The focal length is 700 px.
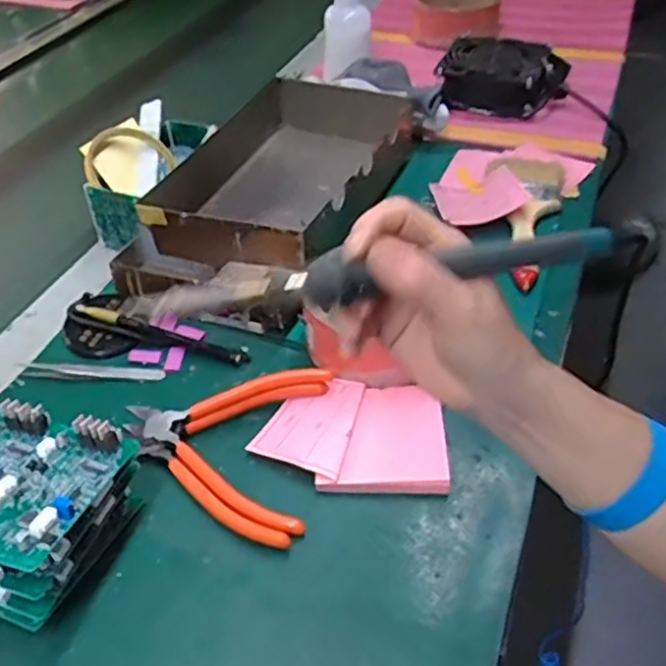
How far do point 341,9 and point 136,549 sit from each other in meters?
0.648

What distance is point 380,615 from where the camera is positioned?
398mm

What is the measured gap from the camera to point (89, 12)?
1.186 meters

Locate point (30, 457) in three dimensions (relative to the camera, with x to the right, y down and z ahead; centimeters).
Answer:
(-17.5, 7.2, 40.2)

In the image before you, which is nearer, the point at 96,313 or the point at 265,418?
the point at 265,418

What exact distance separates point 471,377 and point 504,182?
1.323 feet

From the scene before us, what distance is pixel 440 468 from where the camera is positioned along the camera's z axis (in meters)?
0.453

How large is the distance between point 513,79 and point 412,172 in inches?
7.32

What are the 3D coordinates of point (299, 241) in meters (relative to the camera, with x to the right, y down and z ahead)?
(-0.026, -0.071, 0.548)

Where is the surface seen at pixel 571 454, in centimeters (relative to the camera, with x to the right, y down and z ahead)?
(11.6, 5.9, 34.2)

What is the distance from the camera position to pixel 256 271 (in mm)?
569

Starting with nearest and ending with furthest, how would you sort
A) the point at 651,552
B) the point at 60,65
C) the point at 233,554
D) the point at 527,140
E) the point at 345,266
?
the point at 345,266 → the point at 651,552 → the point at 233,554 → the point at 527,140 → the point at 60,65

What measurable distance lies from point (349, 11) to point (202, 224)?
39.9cm

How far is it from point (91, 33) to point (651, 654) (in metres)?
1.341

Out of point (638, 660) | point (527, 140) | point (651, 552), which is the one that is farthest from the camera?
point (638, 660)

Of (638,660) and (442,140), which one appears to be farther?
(638,660)

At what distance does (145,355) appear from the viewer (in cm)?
55.1

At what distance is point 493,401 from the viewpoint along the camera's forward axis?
325 millimetres

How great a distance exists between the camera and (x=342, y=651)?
1.256ft

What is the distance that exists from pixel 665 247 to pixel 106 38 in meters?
1.547

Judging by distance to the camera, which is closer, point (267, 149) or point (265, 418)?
point (265, 418)

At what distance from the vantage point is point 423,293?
0.924 ft

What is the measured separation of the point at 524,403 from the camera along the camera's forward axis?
1.057ft
